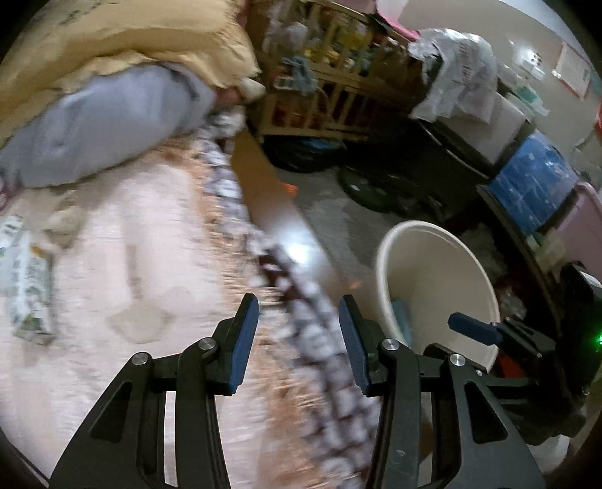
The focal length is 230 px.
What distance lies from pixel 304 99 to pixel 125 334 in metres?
0.971

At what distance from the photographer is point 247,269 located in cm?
20.9

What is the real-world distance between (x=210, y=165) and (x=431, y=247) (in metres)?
0.383

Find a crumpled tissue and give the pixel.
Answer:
[64, 226]

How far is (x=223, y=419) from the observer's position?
0.124 m

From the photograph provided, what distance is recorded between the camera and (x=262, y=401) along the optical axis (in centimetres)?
14.0

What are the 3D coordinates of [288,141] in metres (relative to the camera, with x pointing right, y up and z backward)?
(-0.044, 0.476, -0.989)

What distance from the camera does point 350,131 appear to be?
1.041 metres

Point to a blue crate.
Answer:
(534, 184)

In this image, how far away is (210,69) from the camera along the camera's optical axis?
0.228 m

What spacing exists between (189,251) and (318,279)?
0.131 metres

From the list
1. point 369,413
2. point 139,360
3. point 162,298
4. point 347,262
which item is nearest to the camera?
point 139,360

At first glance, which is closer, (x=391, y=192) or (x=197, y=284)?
(x=197, y=284)

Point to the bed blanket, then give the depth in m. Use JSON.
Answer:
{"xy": [151, 263], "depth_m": 0.188}

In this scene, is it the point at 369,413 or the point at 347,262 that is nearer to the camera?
the point at 369,413

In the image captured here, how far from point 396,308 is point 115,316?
0.515 m

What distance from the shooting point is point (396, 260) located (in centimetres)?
39.3

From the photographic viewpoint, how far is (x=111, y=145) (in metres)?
0.198

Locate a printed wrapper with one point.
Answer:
(26,278)

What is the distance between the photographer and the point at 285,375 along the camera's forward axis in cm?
15.4

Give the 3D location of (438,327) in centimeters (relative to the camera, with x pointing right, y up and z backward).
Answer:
(29.4, -17.1, -40.2)
